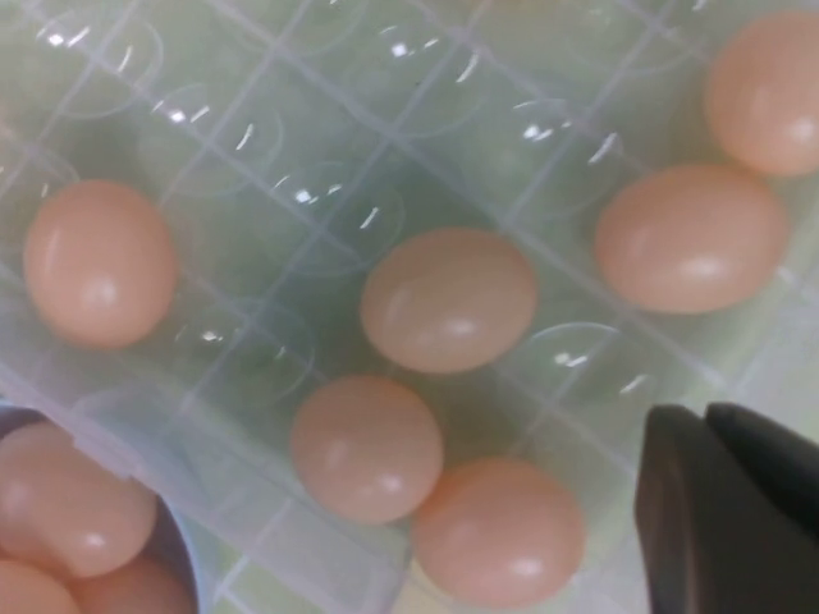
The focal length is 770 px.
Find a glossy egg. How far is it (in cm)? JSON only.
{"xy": [692, 239], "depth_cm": 21.7}
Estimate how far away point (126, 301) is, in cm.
24.0
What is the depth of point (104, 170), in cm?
27.6
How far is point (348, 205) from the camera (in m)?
0.266
